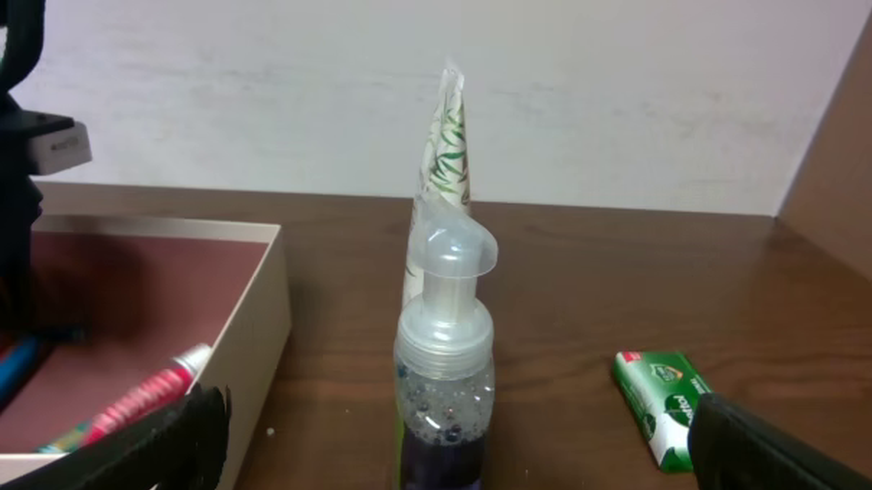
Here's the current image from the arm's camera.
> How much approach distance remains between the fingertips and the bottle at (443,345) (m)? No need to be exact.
approx. 0.08 m
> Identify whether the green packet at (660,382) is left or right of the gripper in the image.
right
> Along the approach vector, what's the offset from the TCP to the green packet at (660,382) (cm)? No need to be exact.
approx. 18 cm
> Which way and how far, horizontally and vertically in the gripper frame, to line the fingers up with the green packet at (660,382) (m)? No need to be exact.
right: 0.14 m, then down: 0.14 m
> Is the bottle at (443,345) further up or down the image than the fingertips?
up
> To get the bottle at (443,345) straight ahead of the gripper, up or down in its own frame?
down
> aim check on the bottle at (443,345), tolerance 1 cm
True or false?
false
